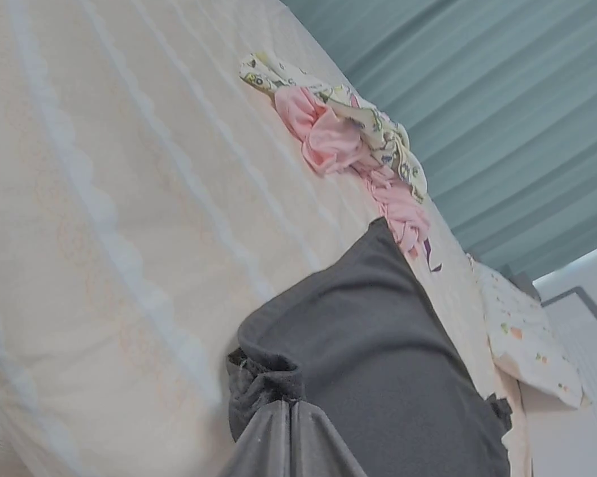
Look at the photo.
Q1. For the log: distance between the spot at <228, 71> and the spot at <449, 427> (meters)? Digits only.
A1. 0.5

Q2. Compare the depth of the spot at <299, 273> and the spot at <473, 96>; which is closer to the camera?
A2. spot at <299, 273>

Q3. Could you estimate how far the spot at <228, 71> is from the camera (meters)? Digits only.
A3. 0.3

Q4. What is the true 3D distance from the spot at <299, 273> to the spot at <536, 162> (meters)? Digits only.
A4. 1.7

